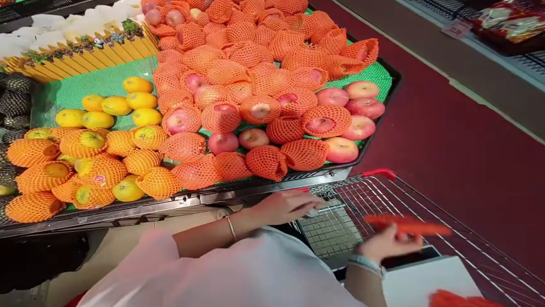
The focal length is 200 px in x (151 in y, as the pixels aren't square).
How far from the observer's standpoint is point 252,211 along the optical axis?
0.416 m

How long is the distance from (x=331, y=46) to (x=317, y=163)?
50.0 cm

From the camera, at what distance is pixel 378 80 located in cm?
69.1

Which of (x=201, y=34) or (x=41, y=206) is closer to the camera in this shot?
(x=41, y=206)

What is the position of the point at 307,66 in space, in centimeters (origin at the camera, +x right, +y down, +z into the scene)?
(9.8, -32.2, 56.8)

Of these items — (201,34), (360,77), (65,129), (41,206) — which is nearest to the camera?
(41,206)

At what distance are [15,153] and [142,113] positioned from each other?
0.321 meters

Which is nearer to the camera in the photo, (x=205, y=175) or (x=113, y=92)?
(x=205, y=175)

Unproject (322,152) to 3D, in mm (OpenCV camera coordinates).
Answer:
(103, -5, 495)

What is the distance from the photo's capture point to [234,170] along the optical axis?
47.8 centimetres

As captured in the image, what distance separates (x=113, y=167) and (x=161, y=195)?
14.2 centimetres

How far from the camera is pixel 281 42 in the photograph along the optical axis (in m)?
0.591

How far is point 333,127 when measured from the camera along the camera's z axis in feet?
1.571

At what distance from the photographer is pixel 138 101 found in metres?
0.481

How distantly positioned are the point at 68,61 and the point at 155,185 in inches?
26.21

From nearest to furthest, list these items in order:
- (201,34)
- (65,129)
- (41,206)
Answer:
(41,206) → (65,129) → (201,34)

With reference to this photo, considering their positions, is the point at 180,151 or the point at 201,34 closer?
the point at 180,151

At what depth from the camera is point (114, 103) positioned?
0.462m

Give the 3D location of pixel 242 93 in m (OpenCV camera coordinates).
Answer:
(-0.078, -0.217, 0.530)

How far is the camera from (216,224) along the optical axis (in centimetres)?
39.4

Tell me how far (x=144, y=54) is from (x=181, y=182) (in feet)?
1.989

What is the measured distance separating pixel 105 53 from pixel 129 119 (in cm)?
32.5

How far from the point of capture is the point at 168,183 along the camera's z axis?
445 millimetres
